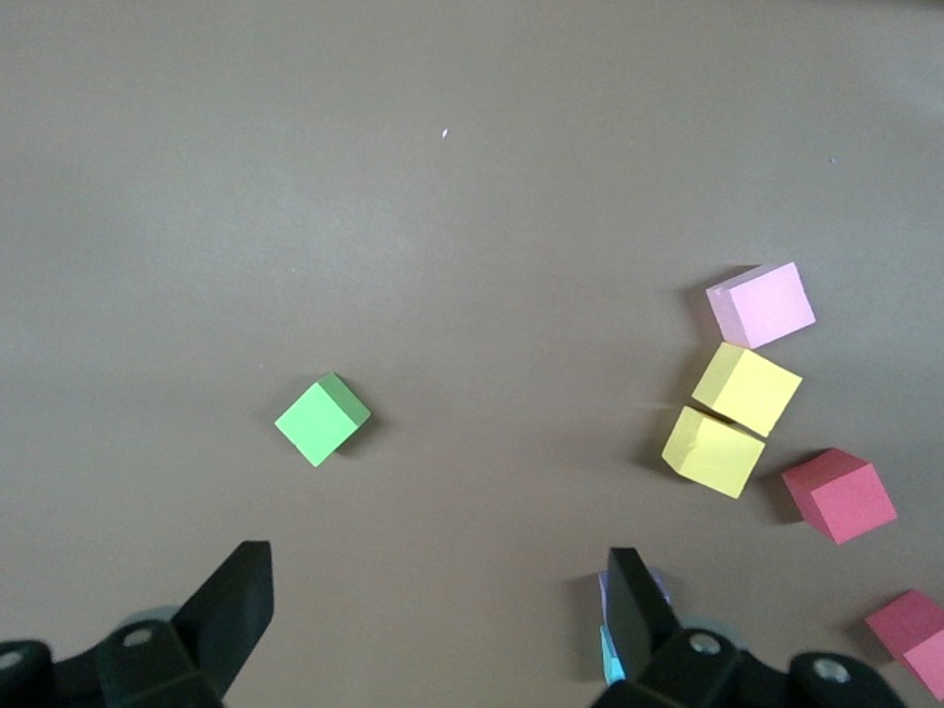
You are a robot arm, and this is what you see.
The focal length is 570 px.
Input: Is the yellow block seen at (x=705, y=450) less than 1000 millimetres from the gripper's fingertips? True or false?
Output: true
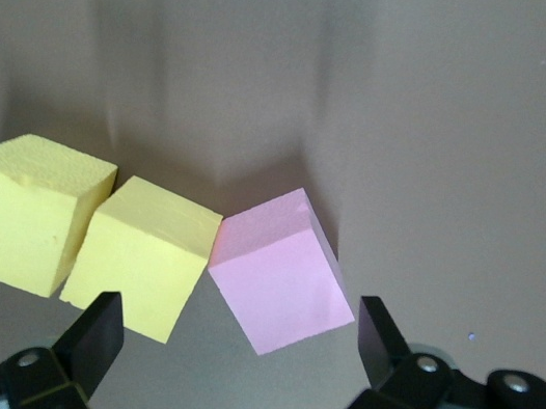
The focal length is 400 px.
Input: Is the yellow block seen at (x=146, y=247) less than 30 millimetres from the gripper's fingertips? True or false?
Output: false
